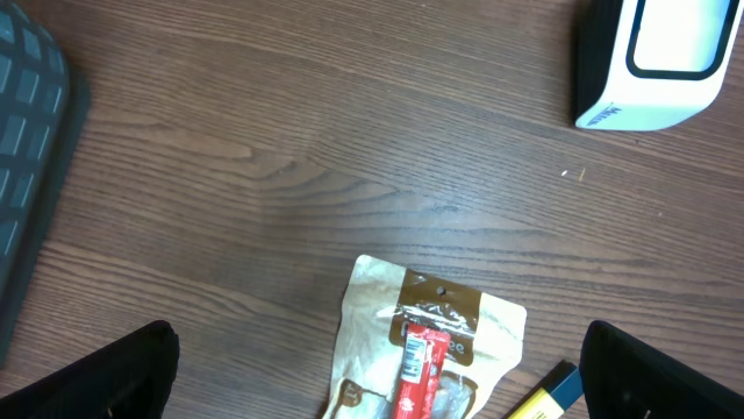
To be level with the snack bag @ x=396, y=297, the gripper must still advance 18.3 cm.
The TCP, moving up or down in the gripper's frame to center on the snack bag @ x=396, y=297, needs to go 13.3 cm down.
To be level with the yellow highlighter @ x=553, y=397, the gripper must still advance 14.2 cm.
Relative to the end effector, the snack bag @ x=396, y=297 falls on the right.
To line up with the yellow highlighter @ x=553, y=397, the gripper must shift right.
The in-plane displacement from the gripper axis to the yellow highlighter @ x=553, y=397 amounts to 15.1 cm to the right and 20.6 cm down.
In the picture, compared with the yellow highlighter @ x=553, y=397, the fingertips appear higher.
